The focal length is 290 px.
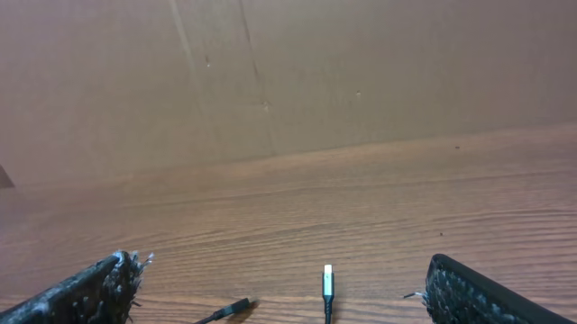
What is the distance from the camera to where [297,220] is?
43.1 centimetres

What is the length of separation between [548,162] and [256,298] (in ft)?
1.504

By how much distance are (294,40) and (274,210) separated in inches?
12.77

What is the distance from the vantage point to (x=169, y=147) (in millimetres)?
708

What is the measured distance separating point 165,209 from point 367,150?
407 millimetres

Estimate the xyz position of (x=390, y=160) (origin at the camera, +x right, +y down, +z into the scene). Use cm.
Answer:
(19.2, 0.0, 53.3)

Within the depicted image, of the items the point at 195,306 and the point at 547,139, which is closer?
the point at 195,306

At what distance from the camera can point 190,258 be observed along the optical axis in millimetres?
401

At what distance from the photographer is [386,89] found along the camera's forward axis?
564 mm

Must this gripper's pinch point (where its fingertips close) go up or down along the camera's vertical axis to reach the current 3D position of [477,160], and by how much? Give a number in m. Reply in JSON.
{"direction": "up", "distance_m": 0.035}

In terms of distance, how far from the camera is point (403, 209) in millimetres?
401

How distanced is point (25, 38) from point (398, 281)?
88.5 cm

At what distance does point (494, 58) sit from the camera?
509 millimetres

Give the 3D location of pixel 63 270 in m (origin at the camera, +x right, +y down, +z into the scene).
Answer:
(-0.336, 0.166, 0.437)

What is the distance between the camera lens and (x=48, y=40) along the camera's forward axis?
25.49 inches

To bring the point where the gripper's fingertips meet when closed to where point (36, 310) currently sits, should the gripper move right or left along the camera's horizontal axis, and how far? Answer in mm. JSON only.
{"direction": "left", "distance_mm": 50}

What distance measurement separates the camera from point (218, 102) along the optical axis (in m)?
0.637

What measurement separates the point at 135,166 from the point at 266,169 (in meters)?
0.376

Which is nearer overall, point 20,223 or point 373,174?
point 373,174

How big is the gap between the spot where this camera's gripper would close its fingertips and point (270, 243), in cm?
31.1

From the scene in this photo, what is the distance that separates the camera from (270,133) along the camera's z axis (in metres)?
0.647

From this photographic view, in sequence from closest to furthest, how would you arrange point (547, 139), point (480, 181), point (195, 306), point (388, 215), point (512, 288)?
point (512, 288) → point (195, 306) → point (388, 215) → point (480, 181) → point (547, 139)

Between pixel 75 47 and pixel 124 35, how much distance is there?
13.3cm

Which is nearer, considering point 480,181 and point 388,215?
point 388,215

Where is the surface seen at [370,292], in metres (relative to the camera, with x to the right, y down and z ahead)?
(0.085, 0.133, 0.295)

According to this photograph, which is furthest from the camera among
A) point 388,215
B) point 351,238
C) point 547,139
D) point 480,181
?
point 547,139

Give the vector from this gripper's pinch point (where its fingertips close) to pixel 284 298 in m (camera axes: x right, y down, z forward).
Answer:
(-0.001, 0.112, 0.215)
